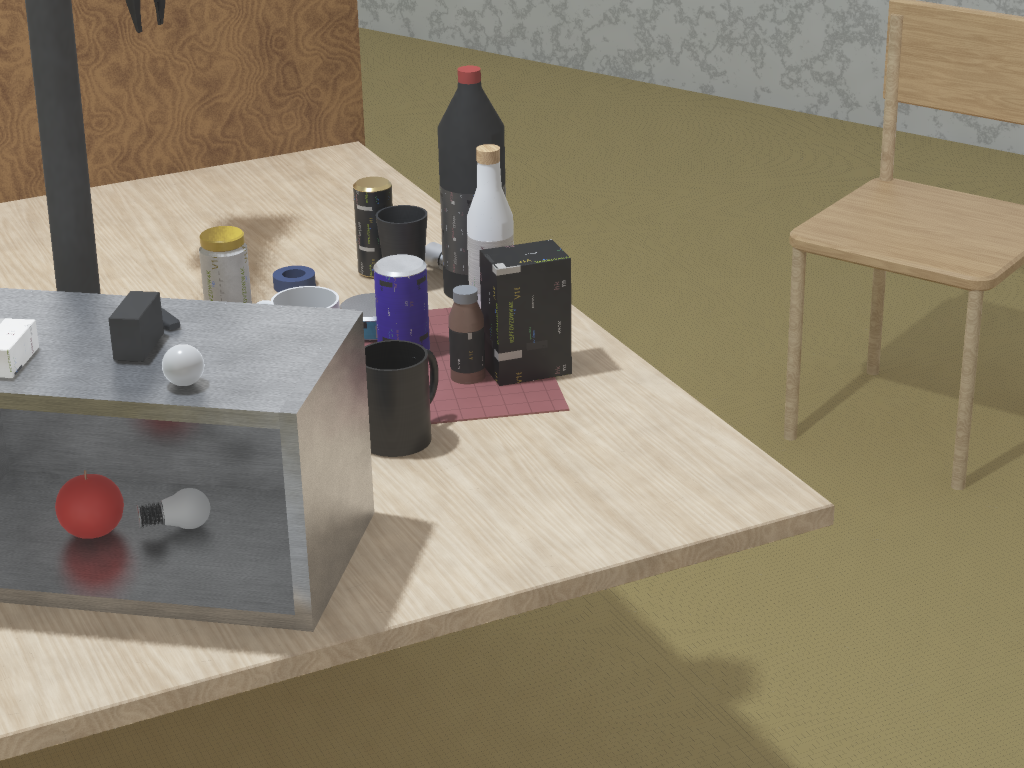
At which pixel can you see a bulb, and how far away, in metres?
(177, 510), 2.020 metres

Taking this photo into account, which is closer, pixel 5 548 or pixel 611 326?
pixel 5 548

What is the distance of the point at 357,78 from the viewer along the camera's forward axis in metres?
3.171

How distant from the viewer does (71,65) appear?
205.6cm

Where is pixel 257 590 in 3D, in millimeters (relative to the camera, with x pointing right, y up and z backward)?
(-254, -206, -1933)

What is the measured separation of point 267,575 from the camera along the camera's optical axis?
195.8 centimetres

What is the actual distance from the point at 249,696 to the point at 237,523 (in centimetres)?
129.1

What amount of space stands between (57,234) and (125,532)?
0.340 meters

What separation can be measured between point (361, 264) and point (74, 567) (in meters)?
0.823

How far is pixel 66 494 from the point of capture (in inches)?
78.81

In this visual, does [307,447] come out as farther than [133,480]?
No

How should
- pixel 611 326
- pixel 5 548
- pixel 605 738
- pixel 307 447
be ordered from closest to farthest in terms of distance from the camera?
pixel 307 447 → pixel 5 548 → pixel 605 738 → pixel 611 326

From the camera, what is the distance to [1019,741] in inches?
122.99

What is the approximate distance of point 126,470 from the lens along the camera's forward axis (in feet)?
7.022

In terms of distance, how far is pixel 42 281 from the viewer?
2.704 metres

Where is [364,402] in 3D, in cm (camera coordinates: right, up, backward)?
(-15.4, -1.9, -202.9)

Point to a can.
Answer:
[366,222]

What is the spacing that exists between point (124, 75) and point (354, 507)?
4.033ft

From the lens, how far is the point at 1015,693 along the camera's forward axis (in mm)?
3242
